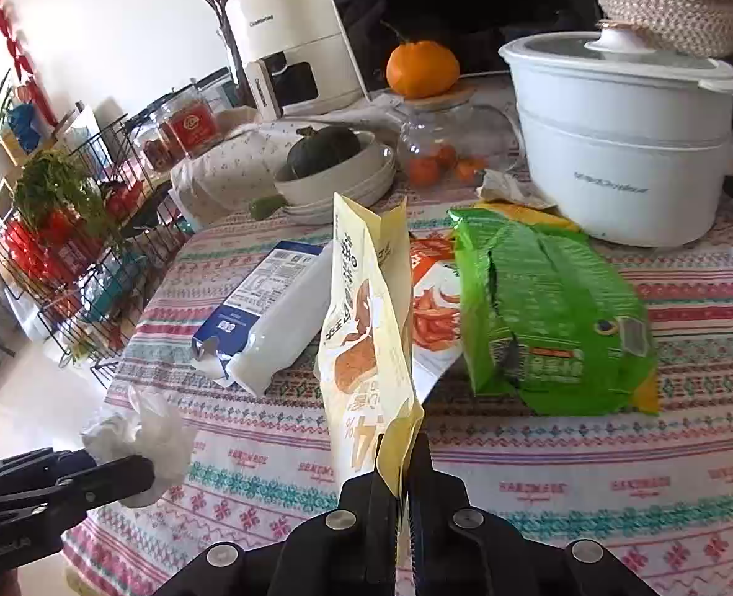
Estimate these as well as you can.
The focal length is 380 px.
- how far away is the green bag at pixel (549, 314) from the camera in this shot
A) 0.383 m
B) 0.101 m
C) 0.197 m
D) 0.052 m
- C
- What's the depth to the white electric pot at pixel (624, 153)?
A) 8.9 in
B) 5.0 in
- A
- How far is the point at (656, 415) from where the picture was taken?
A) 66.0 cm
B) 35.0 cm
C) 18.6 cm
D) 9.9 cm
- C
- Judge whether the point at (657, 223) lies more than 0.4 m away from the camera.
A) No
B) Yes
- A
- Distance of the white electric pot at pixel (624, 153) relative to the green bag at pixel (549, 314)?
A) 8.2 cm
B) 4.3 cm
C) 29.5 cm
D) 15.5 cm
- D
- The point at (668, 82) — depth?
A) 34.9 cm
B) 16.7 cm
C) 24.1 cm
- B
